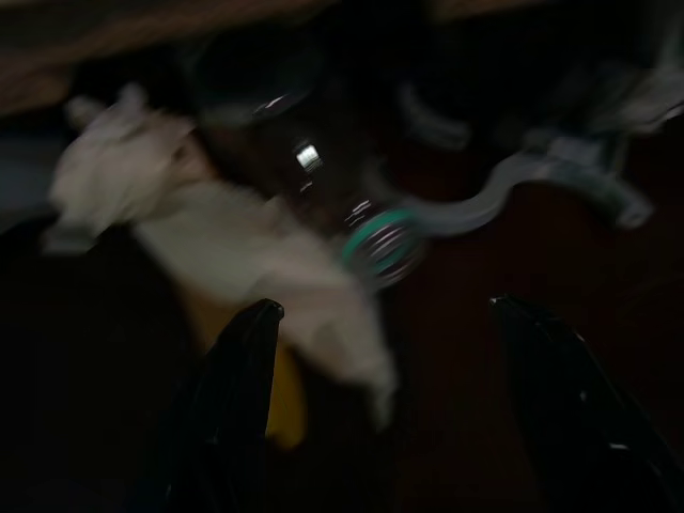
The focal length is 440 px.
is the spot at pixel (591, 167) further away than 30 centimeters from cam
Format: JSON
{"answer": false}
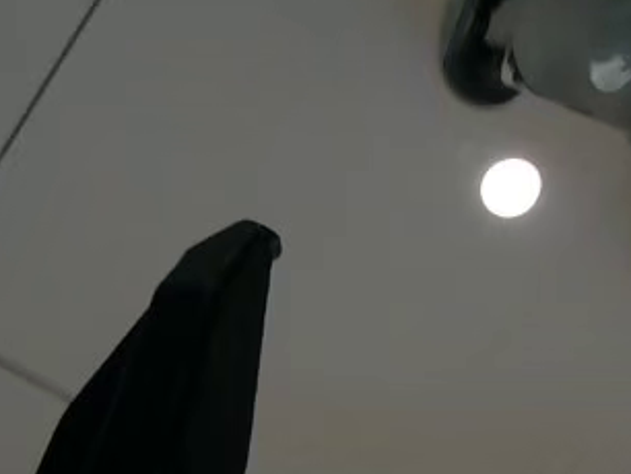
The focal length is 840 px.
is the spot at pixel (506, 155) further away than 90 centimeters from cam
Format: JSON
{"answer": false}
